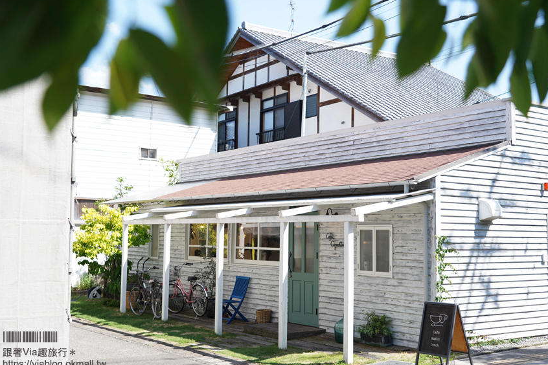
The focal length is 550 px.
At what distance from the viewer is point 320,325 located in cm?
1087

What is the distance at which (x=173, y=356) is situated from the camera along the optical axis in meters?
8.67

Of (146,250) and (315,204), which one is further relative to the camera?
(146,250)

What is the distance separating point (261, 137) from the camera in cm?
2154

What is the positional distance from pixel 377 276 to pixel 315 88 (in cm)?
1029

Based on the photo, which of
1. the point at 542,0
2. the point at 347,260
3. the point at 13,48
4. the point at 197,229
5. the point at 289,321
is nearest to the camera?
the point at 13,48

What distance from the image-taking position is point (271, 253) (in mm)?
12292

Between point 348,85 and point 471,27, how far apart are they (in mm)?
16929

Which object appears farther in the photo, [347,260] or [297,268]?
[297,268]

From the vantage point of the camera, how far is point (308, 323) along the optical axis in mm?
11149

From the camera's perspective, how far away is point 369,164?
11.0 meters

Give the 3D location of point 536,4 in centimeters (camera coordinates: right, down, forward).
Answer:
(59, -40, 124)

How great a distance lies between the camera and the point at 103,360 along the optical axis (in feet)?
27.4

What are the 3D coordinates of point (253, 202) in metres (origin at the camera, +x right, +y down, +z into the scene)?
(-0.44, 0.43, 11.98)

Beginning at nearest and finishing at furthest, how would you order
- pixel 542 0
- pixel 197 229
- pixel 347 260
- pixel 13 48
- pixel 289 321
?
1. pixel 13 48
2. pixel 542 0
3. pixel 347 260
4. pixel 289 321
5. pixel 197 229

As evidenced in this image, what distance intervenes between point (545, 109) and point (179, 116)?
11.1m

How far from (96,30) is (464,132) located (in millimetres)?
10105

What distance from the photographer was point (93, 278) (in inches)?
756

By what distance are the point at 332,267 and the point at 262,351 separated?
8.33ft

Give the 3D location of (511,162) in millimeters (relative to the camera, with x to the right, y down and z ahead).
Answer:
(4202, -361, 9756)

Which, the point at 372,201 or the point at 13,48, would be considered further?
the point at 372,201

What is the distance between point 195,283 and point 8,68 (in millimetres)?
12960

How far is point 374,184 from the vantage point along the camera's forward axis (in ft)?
29.2
